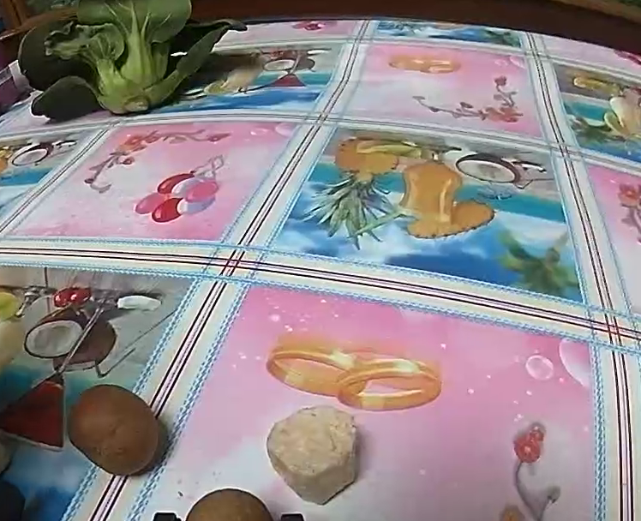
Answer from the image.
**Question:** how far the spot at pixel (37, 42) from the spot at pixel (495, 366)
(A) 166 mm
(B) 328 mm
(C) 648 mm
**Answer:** (B) 328 mm

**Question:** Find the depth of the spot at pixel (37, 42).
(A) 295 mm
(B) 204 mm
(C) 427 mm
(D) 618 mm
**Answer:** (A) 295 mm

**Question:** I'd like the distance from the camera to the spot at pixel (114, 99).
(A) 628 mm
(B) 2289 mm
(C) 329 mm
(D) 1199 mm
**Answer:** (C) 329 mm

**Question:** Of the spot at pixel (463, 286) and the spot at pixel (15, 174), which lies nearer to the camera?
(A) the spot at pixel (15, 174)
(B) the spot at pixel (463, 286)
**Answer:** (B) the spot at pixel (463, 286)

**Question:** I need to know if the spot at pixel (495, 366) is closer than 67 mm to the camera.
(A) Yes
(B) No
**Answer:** (B) No

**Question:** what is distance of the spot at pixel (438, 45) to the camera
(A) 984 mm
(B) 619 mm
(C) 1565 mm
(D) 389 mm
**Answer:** (D) 389 mm

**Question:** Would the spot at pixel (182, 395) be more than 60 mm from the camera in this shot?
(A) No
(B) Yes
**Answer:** (B) Yes

